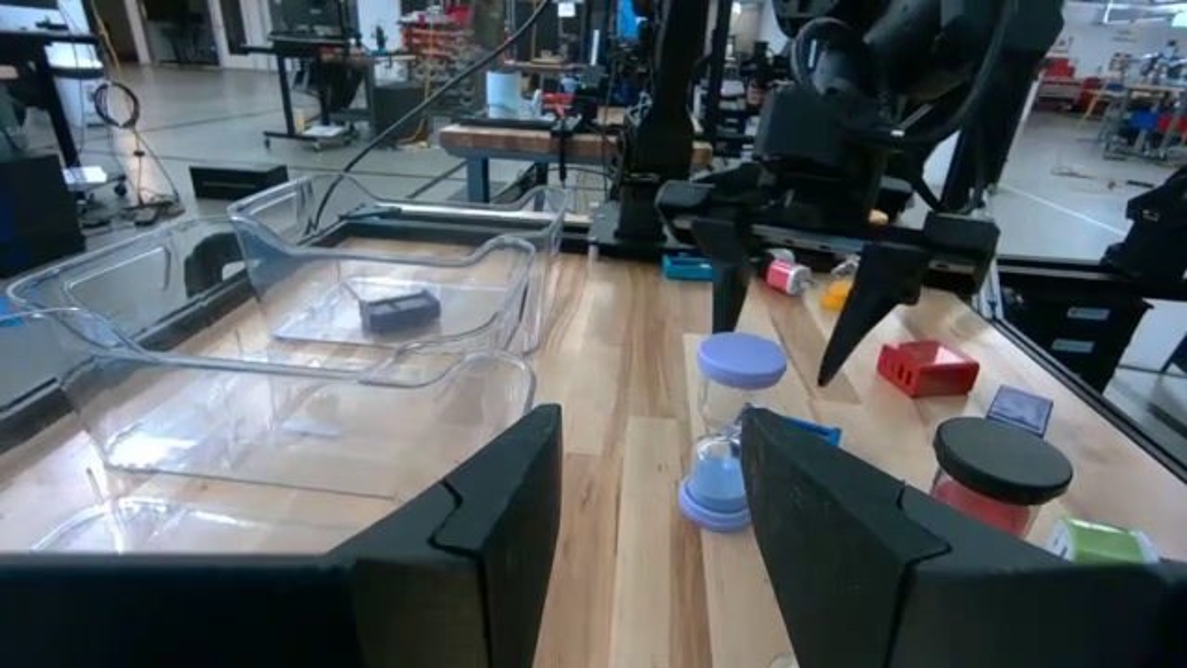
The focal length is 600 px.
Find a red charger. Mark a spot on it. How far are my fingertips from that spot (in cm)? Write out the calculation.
Where the fingertips would meet: pixel (653, 444), depth ≈ 11.0 cm
Red charger: pixel (930, 370), depth ≈ 44.2 cm
Ahead = object depth − fingertip depth = 44.2 − 11.0 = 33.2 cm
Right of the fingertips ≈ 23.6 cm
Down from the fingertips ≈ 0.4 cm
Distance = √(ahead² + right² + down²) = √(33.2² + 23.6² + 0.4²) = 40.7 cm
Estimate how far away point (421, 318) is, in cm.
47.6
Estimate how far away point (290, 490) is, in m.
0.301
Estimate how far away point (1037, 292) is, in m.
0.865
